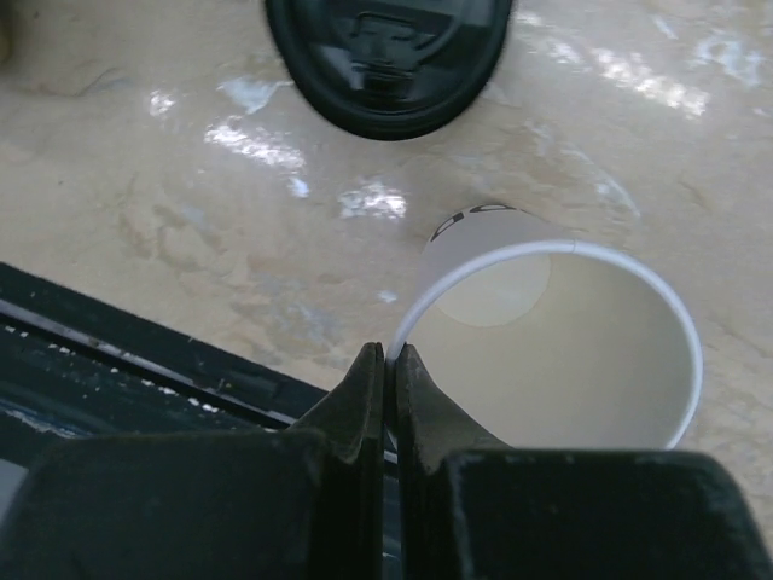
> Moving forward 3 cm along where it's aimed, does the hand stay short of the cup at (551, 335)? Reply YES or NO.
YES.
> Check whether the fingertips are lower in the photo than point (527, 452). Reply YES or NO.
NO.
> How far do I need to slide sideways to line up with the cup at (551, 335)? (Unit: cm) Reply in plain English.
7.2 cm right, approximately.
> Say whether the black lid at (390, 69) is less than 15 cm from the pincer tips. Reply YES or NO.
YES.
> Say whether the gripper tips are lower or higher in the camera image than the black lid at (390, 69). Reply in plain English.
In the camera image, the gripper tips appear lower than the black lid at (390, 69).
